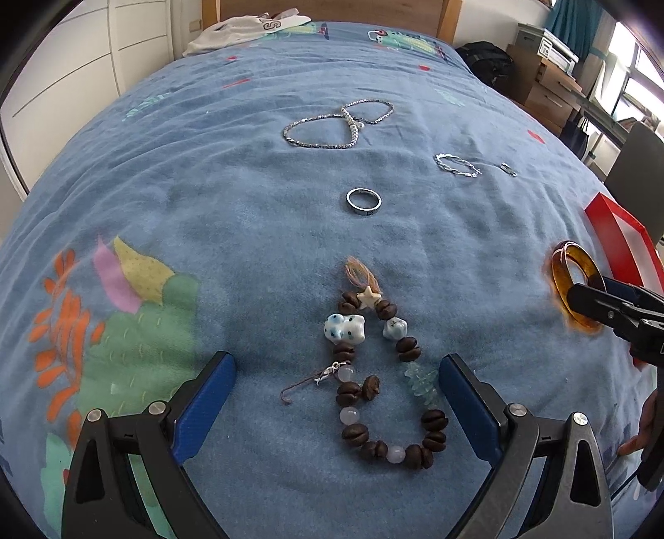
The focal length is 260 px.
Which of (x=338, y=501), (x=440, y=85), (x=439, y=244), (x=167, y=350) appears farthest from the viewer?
(x=440, y=85)

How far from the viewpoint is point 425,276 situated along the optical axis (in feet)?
0.42

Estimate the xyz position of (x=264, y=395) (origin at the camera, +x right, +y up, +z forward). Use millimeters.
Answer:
(-29, -46, 93)

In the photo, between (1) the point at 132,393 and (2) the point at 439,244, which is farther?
(2) the point at 439,244

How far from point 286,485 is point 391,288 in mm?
101

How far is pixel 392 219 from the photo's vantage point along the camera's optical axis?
0.14 metres

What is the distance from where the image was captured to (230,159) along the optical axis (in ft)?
0.52

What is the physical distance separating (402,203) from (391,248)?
0.124ft

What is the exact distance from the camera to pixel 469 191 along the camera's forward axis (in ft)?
0.54

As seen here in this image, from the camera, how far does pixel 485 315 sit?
0.12 metres

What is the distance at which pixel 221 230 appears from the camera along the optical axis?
0.13 meters

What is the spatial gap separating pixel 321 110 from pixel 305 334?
215mm

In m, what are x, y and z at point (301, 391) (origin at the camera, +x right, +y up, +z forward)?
(-0.014, -0.044, 0.096)

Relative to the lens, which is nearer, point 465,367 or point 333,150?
point 465,367

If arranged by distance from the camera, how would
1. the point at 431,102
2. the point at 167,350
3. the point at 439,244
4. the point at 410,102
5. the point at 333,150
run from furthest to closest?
1. the point at 431,102
2. the point at 410,102
3. the point at 333,150
4. the point at 439,244
5. the point at 167,350

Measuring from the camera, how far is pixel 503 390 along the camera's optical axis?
0.10 meters

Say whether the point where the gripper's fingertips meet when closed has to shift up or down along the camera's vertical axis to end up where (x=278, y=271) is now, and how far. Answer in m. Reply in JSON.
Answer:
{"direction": "up", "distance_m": 0.040}

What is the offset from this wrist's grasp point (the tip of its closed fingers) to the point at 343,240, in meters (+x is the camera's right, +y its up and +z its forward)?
(0.003, 0.057, 0.003)

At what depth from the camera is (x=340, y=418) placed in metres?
0.09

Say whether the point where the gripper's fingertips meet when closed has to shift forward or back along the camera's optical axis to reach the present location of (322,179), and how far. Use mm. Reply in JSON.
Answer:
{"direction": "forward", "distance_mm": 24}

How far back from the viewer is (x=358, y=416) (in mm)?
92

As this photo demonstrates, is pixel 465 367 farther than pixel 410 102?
No

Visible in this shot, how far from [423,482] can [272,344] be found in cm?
8.9

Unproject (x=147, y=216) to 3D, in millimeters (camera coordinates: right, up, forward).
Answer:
(-125, 43, 130)

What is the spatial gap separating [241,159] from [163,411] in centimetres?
16.5

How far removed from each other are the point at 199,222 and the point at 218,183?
3.4 cm

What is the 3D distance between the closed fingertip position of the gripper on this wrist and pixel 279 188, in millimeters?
101
